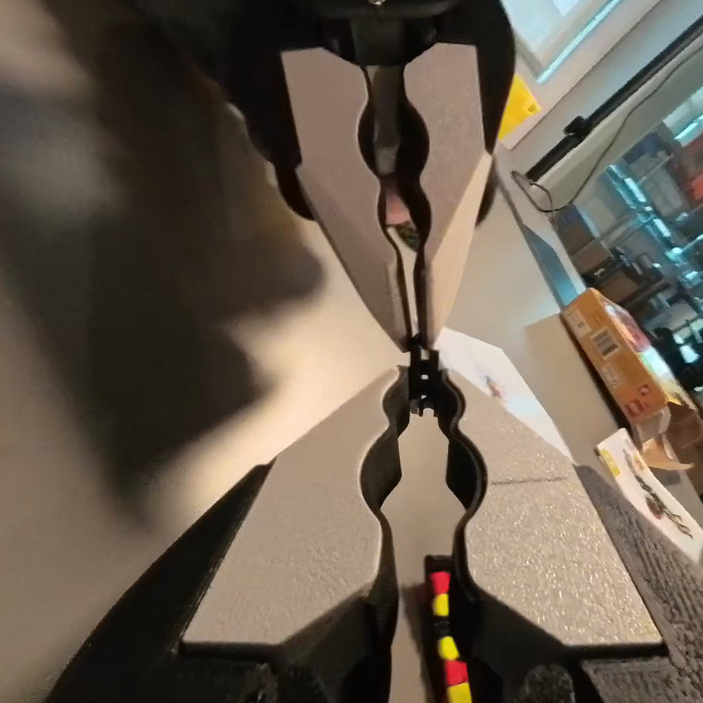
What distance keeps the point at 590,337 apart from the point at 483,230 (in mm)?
166

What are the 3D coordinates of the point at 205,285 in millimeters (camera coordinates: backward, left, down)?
(-213, 56, -24)

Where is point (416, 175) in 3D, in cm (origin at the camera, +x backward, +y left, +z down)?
(-16.9, -2.4, -5.7)

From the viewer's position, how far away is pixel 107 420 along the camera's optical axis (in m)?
0.153

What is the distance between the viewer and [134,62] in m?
0.277

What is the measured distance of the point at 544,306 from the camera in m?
0.523

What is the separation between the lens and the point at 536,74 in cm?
320.8

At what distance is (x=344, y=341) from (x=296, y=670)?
195 millimetres

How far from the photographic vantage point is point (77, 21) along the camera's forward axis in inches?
10.46

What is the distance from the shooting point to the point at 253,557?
7.6 centimetres

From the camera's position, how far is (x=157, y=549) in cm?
13.7

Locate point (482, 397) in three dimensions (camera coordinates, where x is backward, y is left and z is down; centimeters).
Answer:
(-11.4, -3.3, 1.2)

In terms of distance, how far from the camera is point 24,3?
0.249 meters

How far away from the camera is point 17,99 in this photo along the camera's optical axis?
21.1 centimetres
